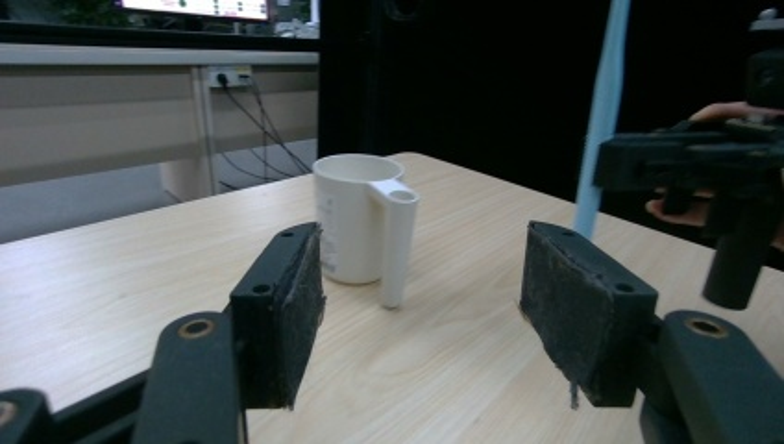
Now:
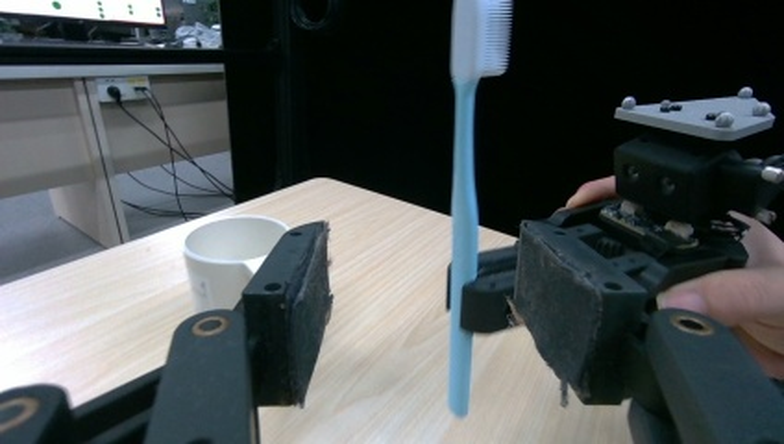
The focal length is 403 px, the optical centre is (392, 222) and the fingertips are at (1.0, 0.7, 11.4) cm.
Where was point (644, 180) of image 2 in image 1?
[777, 82]
